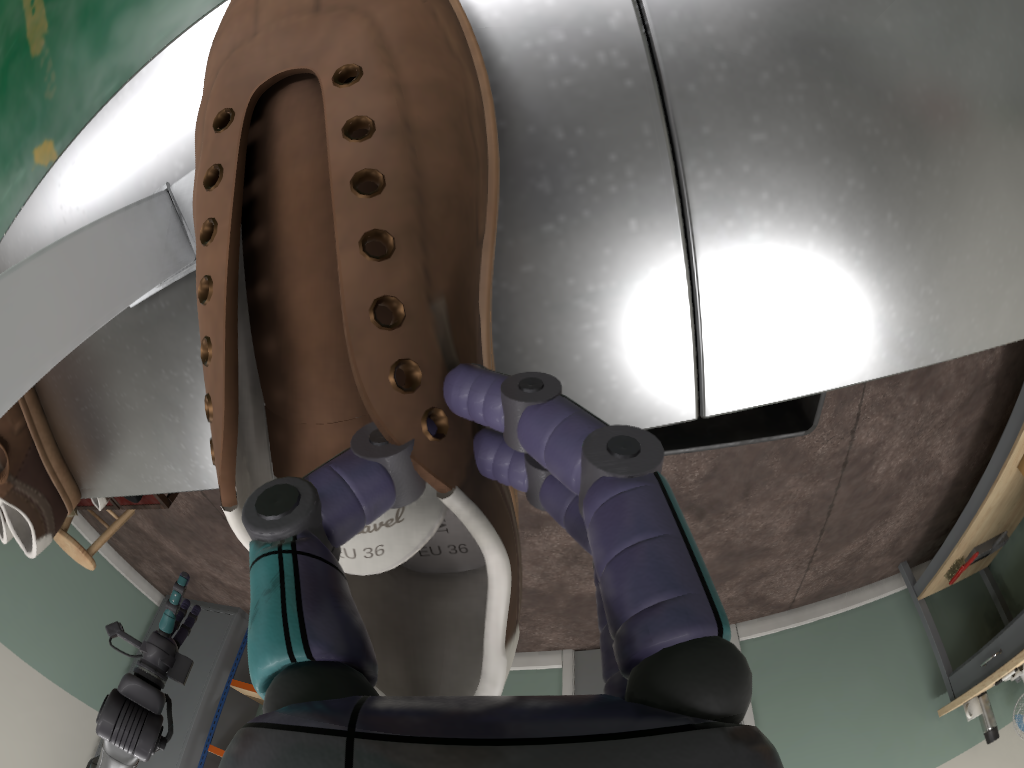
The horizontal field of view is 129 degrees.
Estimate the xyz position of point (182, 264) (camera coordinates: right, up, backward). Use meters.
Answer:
(-0.138, 0.050, -0.151)

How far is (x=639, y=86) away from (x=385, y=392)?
0.414 feet

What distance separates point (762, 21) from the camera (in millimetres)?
102

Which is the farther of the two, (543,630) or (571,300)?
(543,630)

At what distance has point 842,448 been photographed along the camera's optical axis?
1.184m

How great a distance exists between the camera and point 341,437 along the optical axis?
93 mm

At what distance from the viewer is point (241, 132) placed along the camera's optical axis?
0.076 m

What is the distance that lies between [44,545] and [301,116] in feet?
1.585

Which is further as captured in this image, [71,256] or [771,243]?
[771,243]

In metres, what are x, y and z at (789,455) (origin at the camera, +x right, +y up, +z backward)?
(0.855, -0.220, -1.210)

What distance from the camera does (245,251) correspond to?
9.6 centimetres

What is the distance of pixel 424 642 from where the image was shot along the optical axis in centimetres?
14.8

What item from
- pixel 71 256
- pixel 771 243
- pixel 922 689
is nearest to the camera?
pixel 71 256

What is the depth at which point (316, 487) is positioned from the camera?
6.6cm

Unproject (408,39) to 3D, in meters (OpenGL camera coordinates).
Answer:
(-0.023, 0.076, -0.079)

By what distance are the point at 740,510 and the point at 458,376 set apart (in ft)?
5.110

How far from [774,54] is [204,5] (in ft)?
0.713

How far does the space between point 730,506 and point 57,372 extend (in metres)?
1.607

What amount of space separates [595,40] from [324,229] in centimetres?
10.6

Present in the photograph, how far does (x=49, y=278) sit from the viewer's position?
0.088 metres

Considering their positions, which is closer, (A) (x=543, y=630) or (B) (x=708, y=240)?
(B) (x=708, y=240)

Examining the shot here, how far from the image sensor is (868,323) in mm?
161

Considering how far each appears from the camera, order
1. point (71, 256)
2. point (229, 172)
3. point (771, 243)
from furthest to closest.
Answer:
point (771, 243) > point (71, 256) > point (229, 172)
